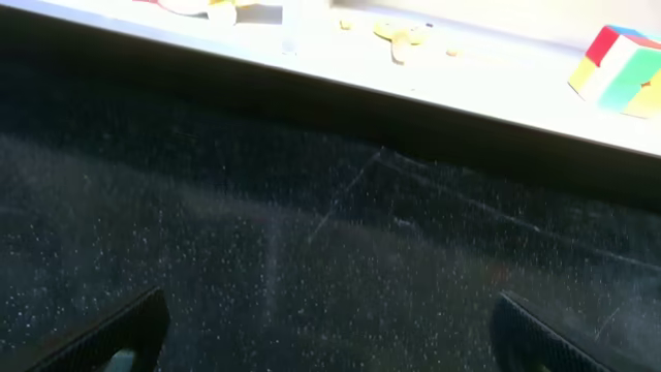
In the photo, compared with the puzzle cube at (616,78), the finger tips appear lower.
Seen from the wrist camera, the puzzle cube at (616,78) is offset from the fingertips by 8.3in to the right.
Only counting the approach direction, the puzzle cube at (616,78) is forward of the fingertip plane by 7.5in.
